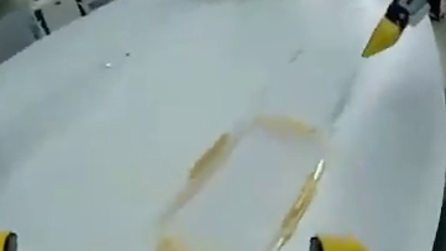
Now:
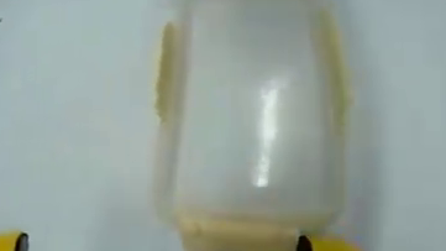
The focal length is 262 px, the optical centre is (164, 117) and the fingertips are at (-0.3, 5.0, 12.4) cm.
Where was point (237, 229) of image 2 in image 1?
out of view
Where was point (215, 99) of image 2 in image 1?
[224, 188]
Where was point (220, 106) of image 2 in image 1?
[224, 193]
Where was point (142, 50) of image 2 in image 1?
[203, 138]
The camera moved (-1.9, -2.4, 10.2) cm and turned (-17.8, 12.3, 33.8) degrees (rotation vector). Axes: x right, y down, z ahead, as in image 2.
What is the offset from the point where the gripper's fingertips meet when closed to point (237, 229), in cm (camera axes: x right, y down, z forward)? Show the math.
Match in image 1: out of view, so can't triangulate
Depth by eye ≈ 13.0 cm
Right of the camera ≈ 4.0 cm
Down from the camera ≈ 6.1 cm
From the fingertips = (right, down, depth) − fingertips = (4.0, 6.1, 13.0) − (-0.3, 5.0, 12.4) = (4.3, 1.1, 0.6) cm
Would closing now pinch that exact spot? maybe
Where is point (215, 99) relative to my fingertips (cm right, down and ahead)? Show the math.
Match in image 1: (224, 188)
Lens distortion: too large to triangulate
Depth by eye ≈ 16.0 cm
Right of the camera = (x − centre x) × depth / focal length = (215 − 164) × 16.0 / 262 = 3.1 cm
Down from the camera = (y − centre y) × depth / focal length = (99 − 117) × 16.0 / 262 = -1.1 cm
From the fingertips = (right, down, depth) − fingertips = (3.1, -1.1, 16.0) − (-0.3, 5.0, 12.4) = (3.4, -6.1, 3.6) cm
Would closing now pinch that exact spot? no
